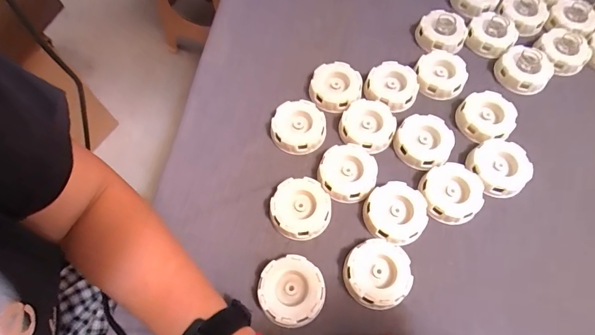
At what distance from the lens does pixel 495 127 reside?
16.30 inches

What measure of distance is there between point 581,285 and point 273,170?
344mm

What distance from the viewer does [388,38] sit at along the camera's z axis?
1.718 feet

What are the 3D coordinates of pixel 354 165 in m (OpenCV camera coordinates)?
(0.062, -0.002, 0.399)

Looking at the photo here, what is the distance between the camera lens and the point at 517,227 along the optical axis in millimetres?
393

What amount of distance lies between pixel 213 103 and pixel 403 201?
250mm

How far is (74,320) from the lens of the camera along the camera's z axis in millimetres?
367

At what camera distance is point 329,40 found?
1.853ft

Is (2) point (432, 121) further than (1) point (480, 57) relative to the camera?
No

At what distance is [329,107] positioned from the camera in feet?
1.433

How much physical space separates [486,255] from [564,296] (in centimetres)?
8.6

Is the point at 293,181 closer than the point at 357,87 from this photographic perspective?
Yes

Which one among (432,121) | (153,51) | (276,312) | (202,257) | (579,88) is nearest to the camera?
(276,312)

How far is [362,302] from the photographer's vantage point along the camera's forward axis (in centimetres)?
34.3

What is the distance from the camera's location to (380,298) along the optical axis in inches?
13.07

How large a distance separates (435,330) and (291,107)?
0.272 m

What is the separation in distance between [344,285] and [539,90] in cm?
34.2

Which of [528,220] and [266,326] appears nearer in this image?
[266,326]

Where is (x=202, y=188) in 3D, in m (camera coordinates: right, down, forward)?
(-0.103, 0.022, 0.397)

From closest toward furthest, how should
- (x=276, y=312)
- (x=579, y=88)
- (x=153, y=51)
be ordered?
1. (x=276, y=312)
2. (x=579, y=88)
3. (x=153, y=51)

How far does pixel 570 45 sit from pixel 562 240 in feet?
0.839

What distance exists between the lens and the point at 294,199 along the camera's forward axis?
1.250 ft

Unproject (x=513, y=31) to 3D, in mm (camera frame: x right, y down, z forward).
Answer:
(280, -175, 473)
